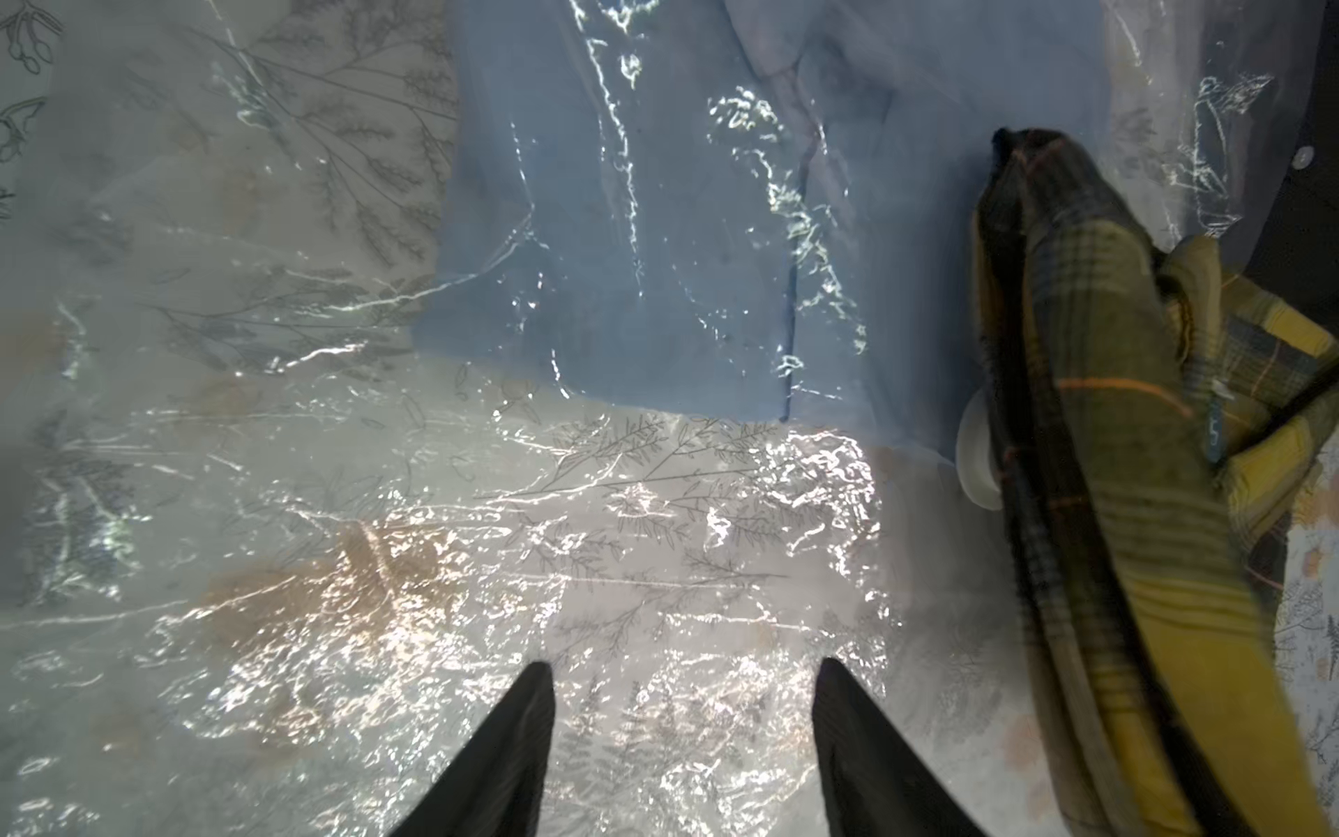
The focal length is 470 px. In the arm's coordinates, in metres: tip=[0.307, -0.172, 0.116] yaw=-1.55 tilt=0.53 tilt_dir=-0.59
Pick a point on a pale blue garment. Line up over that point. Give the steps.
Pale blue garment: pixel (718, 178)
Going straight down, the gripper lands at: (598, 540)
Error right in the picture: about 0.050 m
Error up in the picture: about 0.136 m
Picture right, in the arm's axes = (cos(yaw), sin(yaw)) = (cos(-1.55), sin(-1.55)) = (0.021, -1.000)
Picture up, in the arm's axes = (-sin(yaw), cos(yaw)) = (1.000, 0.021)
Move = error right * picture right + error up * picture up = 0.050 * (0.021, -1.000) + 0.136 * (1.000, 0.021) = (0.137, -0.047) m
Goal = tip + move = (0.307, -0.172) + (0.137, -0.047) = (0.444, -0.219) m
Distance to move = sqrt(0.137^2 + (-0.047)^2) = 0.145 m
Lined up before moving (within 0.02 m)? 0.145 >= 0.02, so no
